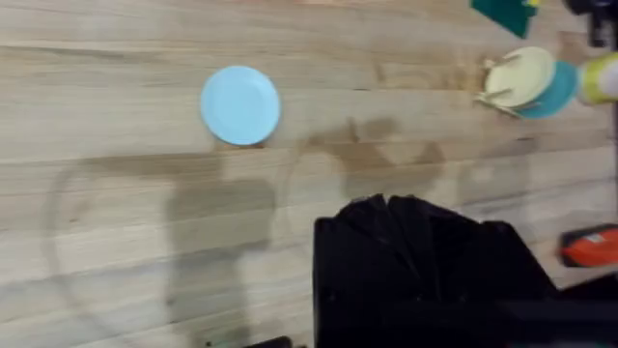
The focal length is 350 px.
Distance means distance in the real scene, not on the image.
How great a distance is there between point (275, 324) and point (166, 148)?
0.304 metres

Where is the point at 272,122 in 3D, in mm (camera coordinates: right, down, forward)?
(-50, -83, 529)

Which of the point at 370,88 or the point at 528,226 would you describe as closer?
the point at 370,88

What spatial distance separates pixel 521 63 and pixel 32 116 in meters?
0.771

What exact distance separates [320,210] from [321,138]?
0.378ft

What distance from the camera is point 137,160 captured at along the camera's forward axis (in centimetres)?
46.5

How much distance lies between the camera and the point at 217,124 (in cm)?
50.1

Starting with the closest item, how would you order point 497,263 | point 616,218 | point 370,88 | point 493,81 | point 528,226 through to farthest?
point 497,263 → point 370,88 → point 493,81 → point 528,226 → point 616,218

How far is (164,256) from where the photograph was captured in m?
0.475

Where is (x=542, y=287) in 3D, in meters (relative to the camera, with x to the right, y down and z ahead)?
(0.089, 0.041, 0.132)

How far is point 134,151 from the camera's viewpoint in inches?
18.26

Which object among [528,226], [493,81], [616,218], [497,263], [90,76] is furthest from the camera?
[616,218]

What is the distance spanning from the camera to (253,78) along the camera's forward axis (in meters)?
0.521

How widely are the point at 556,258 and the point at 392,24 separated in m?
0.630

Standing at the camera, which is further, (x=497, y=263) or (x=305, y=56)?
(x=305, y=56)

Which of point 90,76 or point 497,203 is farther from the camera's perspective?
point 497,203

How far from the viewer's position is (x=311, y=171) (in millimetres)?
560

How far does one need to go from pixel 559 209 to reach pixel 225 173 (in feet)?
2.452

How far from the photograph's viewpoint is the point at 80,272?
0.437 m

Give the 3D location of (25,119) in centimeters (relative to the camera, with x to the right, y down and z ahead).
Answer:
(-33.6, -6.9, 42.0)

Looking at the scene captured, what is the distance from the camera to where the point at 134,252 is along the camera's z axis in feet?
1.512

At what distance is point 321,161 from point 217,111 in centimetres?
17.8

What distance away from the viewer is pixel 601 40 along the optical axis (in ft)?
2.699
